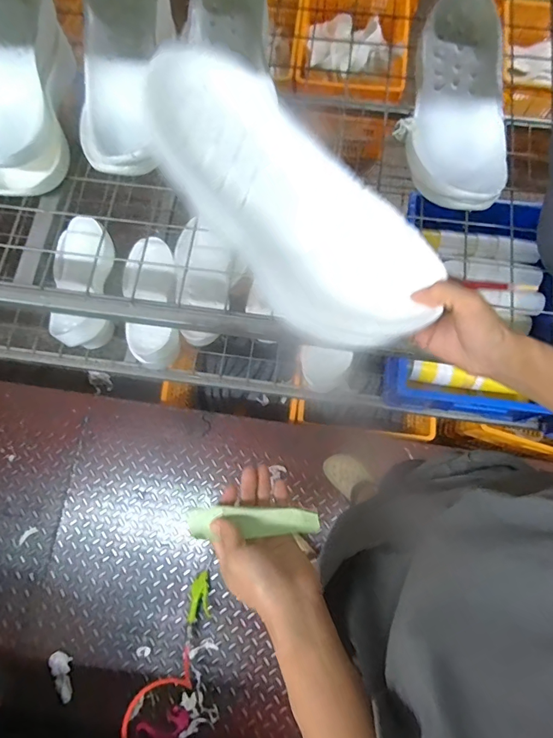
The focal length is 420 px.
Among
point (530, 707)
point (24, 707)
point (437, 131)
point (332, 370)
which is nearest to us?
point (530, 707)

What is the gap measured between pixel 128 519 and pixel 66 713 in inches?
18.94

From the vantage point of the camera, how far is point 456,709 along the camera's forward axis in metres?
0.220

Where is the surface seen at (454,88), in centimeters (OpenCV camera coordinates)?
(24.5, -38.6, 58.5)

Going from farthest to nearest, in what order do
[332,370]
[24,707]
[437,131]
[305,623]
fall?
1. [24,707]
2. [332,370]
3. [437,131]
4. [305,623]

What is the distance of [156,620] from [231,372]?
74.1cm

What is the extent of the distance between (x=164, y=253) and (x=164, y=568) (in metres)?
0.866

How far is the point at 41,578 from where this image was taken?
3.873 ft

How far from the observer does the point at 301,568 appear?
36.4cm

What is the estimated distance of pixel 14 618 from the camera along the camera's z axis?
1.152 metres

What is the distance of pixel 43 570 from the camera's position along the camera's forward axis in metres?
1.186

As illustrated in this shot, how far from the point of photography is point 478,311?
362 millimetres

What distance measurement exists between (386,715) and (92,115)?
0.768 m

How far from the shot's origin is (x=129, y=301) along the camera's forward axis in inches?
23.70

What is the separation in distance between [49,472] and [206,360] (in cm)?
65.9

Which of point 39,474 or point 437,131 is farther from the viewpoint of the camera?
point 39,474

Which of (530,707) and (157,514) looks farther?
(157,514)

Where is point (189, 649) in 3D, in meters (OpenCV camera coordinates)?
(-0.233, 0.753, 1.142)

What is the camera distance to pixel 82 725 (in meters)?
1.070

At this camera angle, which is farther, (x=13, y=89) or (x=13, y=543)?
(x=13, y=543)

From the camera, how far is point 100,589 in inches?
46.76

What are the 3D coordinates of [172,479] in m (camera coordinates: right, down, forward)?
(-0.310, 0.332, 1.272)

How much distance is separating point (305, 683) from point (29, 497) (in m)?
1.192
